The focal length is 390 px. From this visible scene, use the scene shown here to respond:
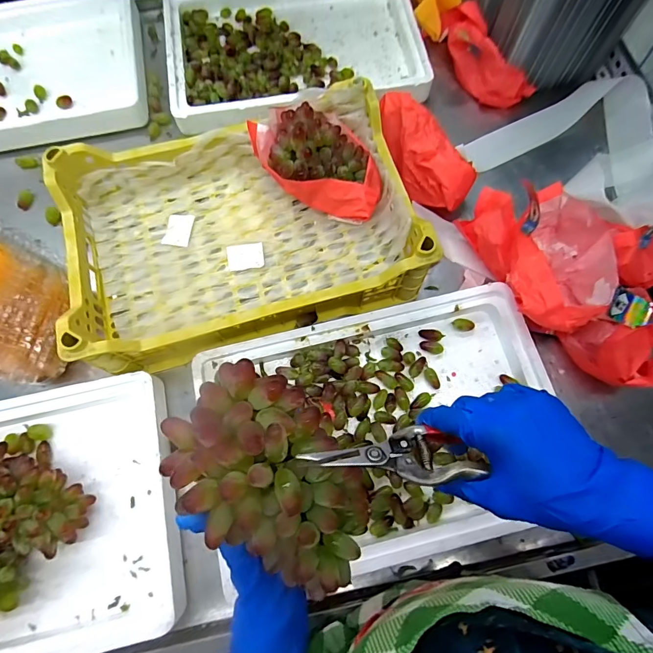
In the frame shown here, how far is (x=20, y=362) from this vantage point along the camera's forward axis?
47.5cm

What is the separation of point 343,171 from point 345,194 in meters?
0.030

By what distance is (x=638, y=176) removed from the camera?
0.657m

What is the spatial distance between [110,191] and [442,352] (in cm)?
54.4

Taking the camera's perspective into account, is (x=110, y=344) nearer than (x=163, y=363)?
Yes

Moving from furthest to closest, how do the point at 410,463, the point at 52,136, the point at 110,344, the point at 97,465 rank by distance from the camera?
the point at 52,136 → the point at 97,465 → the point at 110,344 → the point at 410,463

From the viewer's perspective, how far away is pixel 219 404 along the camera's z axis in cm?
28.6

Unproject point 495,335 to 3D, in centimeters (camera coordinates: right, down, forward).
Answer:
(24.1, 1.3, 55.6)

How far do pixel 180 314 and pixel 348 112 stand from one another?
0.374 meters

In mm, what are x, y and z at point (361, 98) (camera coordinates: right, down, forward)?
(49, -318, 545)

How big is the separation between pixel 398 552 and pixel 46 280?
0.553m

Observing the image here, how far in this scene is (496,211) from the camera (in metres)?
0.560

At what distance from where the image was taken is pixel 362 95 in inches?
21.34

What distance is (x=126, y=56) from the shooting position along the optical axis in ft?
2.286

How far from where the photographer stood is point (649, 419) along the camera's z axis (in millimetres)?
529

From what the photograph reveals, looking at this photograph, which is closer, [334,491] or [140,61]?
[334,491]

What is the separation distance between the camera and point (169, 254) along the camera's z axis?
22.02 inches

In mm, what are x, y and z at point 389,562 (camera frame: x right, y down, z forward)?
(74, 279, 461)

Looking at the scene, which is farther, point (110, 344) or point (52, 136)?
point (52, 136)

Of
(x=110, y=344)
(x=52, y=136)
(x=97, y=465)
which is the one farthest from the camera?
(x=52, y=136)

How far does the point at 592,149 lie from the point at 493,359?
43.3 cm

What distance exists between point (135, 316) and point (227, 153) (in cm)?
27.9

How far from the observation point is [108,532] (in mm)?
485
